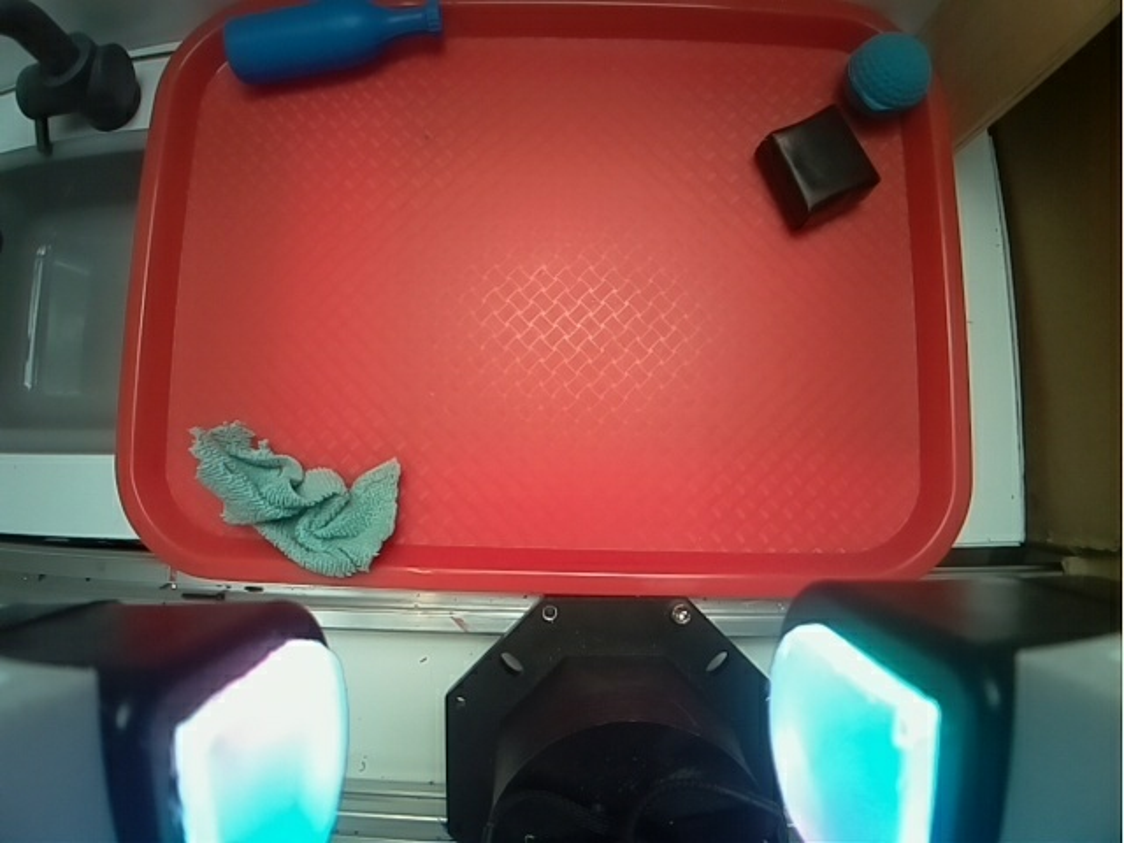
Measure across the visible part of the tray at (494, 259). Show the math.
True span ≈ 42.0 cm
Edge pixels: (130, 298), (961, 298)
Span in pixels = 961 − 130 = 831 px
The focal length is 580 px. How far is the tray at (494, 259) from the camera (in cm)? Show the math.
Depth = focal length × true span ÷ span in pixels = 580 × 42.0 ÷ 831 = 29.3 cm
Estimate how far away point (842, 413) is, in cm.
29.1
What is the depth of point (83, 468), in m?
0.291
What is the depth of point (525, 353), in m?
0.291
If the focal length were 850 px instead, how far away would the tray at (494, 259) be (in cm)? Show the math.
Depth = focal length × true span ÷ span in pixels = 850 × 42.0 ÷ 831 = 43.0 cm
